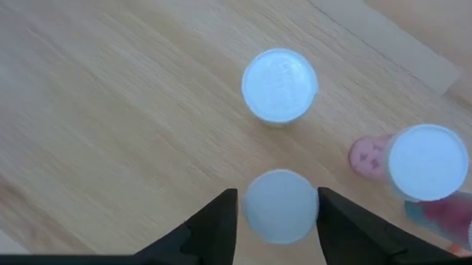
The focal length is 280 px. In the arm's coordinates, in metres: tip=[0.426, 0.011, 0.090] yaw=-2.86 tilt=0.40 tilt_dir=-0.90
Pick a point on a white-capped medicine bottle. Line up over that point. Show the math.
White-capped medicine bottle: pixel (280, 205)
Where the gripper would land: (276, 199)
Gap right in the image ~ 0.002 m
Gap up in the image ~ 0.000 m
Image right, in the arm's axes = (cos(yaw), sin(yaw)) = (cos(-2.86), sin(-2.86)) = (-0.961, -0.278)
Image up, in the arm's axes = (-sin(yaw), cos(yaw)) = (0.278, -0.961)
Move = gap right * image right + gap up * image up = 0.002 * (-0.961, -0.278) + 0.000 * (0.278, -0.961) = (-0.002, -0.001) m
Goal = tip + move = (0.426, 0.011) + (-0.002, -0.001) = (0.424, 0.010) m
Distance to move = sqrt((-0.002)**2 + (-0.001)**2) = 0.002 m
Lined up before the move (within 0.02 m)? 0.002 < 0.02, so yes
